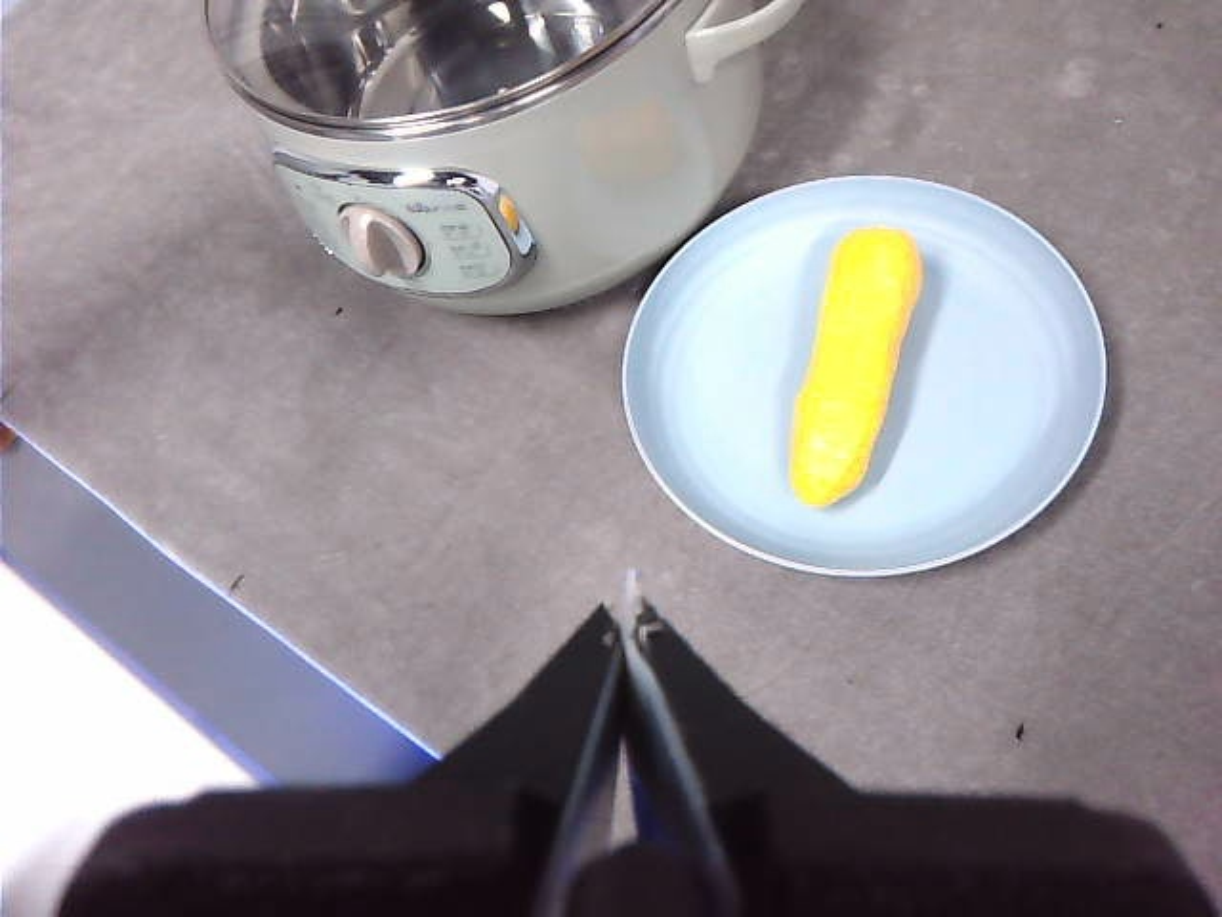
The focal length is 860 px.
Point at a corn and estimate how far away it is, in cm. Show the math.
Pixel: (854, 363)
Endpoints: (817, 508), (887, 228)
Apparent size = sqrt((887 - 817)**2 + (508 - 228)**2) = 289 px
Physical size ~ 12.8 cm
Distance from the camera = focal length * physical size / apparent size = 860 * 12.8 / 289 = 38.1 cm
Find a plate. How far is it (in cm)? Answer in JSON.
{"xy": [709, 411], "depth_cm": 39.4}
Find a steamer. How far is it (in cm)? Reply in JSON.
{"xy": [575, 170], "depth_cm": 35.1}
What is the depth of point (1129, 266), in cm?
38.7
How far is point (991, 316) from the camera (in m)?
0.38
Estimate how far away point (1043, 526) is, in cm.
34.5
